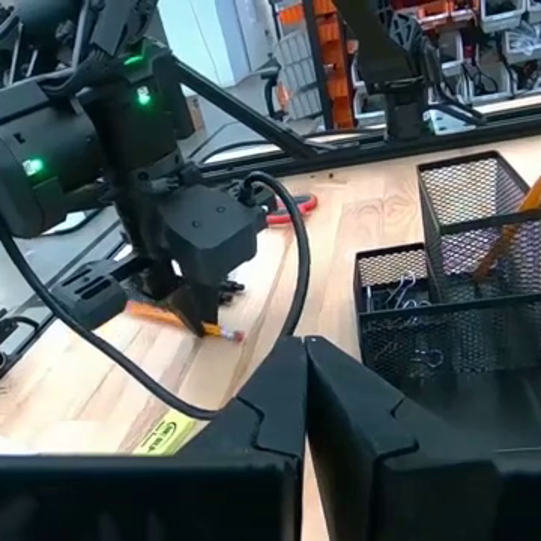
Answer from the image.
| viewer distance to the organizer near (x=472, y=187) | 32.6 centimeters |
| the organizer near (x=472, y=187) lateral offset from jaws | 13.7 centimeters right |
